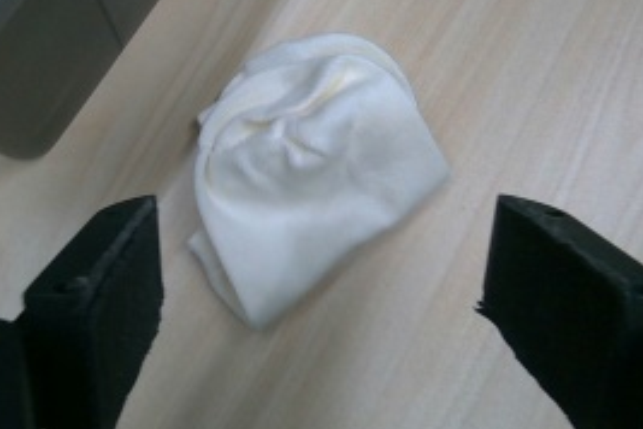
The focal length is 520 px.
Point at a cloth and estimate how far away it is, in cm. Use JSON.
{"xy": [319, 165], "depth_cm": 17.1}
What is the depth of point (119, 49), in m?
0.20
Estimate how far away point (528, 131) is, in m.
0.19
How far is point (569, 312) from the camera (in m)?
0.08
